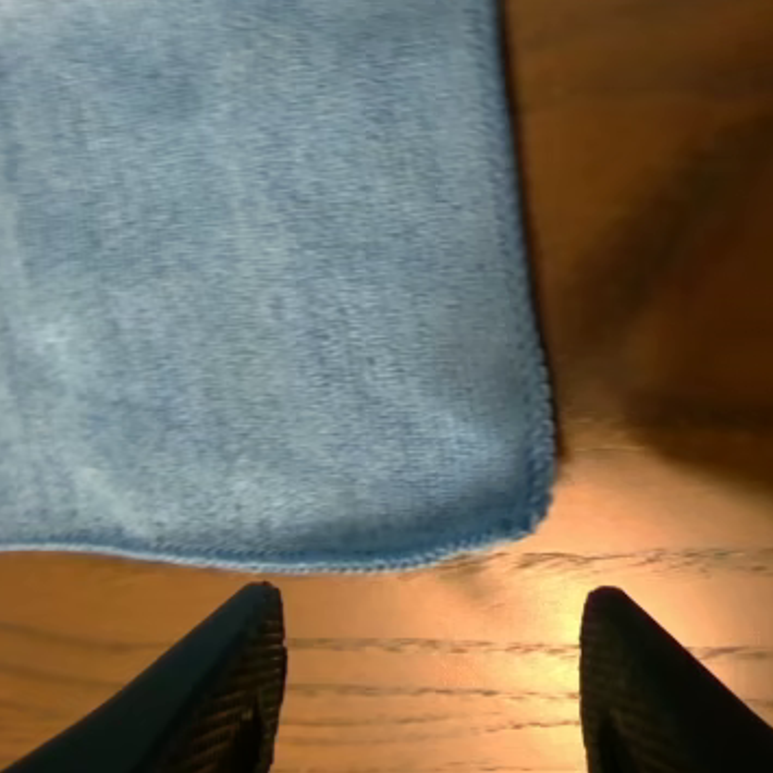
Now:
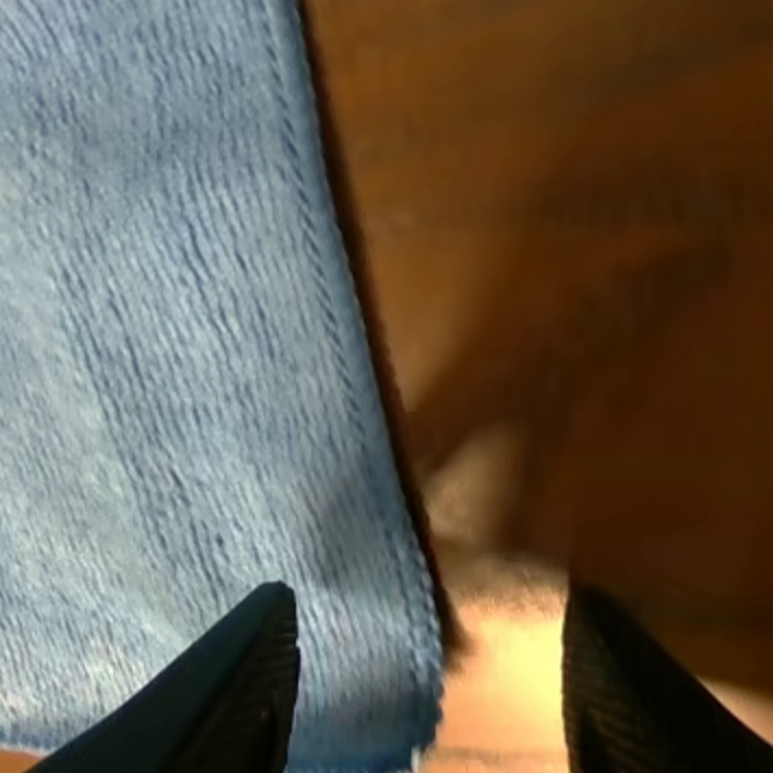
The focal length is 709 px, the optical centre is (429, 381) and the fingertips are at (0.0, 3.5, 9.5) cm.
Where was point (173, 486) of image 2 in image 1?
[338, 313]
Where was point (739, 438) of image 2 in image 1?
out of view
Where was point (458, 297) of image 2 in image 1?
[595, 152]
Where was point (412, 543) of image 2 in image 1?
[538, 357]
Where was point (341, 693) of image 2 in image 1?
[461, 493]
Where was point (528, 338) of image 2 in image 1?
[647, 187]
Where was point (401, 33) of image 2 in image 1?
out of view
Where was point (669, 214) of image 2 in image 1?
[771, 84]
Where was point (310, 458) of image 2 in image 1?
[463, 283]
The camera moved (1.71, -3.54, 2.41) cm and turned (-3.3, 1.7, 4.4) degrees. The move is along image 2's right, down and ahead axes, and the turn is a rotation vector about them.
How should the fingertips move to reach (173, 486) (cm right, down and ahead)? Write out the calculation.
In image 1: (338, 313)
Lens distortion: small
Without the rotation = (338, 313) rotated by (3.3, -1.7, -4.4) degrees = (309, 279)
Shift in y = 279 - 486 = -207 px
Pixels from centre = 279 - 381 = -102 px
Depth = (focal length * move down - pixels from centre * move ahead) / shift = (709 * (-3.54) - (-102) * 2.41) / (-207) = (-2509.86 - (-245.82)) / (-207) = -2264.04 / (-207) = 10.9 cm
Right of the camera = (x - centre x) * depth / focal length = (173 - 429) * 10.9 / 709 = -3.9 cm
Down from the camera = (y - centre y) * depth / focal length = (486 - 381) * 10.9 / 709 = 1.6 cm
From the fingertips = (right, down, depth) - fingertips = (-3.9, 1.6, 10.9) - (0.0, 3.5, 9.5) = (-3.9, -1.9, 1.4) cm
Between the fingers? no
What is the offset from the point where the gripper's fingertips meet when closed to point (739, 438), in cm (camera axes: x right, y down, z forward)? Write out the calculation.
In image 1: out of view, so can't triangulate
Estimated depth ≈ 8.3 cm
Right of the camera = (x - centre x) * depth / focal length = (739 - 429) * 8.3 / 709 = 3.6 cm
Down from the camera = (y - centre y) * depth / focal length = (438 - 381) * 8.3 / 709 = 0.7 cm
From the fingertips = (right, down, depth) - fingertips = (3.6, 0.7, 8.3) - (0.0, 3.5, 9.5) = (3.6, -2.8, -1.2) cm
Between the fingers? no
